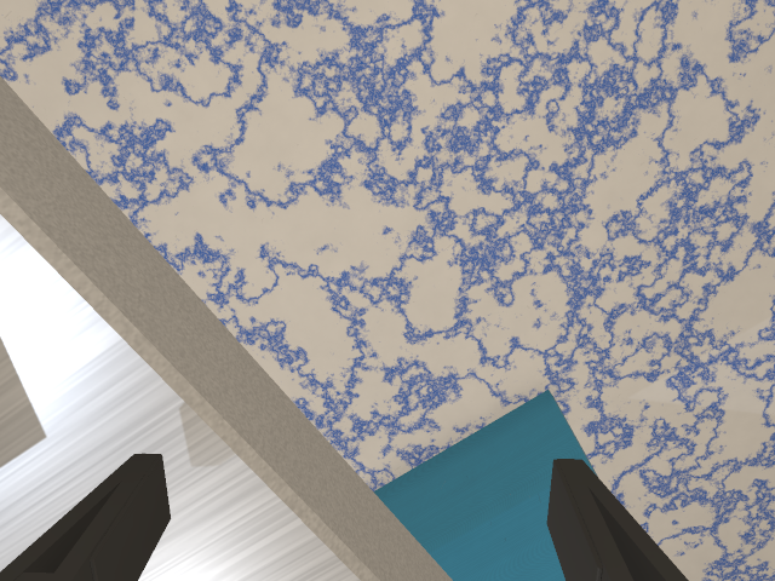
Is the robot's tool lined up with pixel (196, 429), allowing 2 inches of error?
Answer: Yes.
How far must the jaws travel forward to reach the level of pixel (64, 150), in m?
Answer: 0.030 meters.
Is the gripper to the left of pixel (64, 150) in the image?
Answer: No.
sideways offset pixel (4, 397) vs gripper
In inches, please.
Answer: Left by 2.4 inches.
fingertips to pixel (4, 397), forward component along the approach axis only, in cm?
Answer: 0.5 centimeters.
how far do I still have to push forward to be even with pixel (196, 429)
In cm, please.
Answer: 0.8 centimeters.
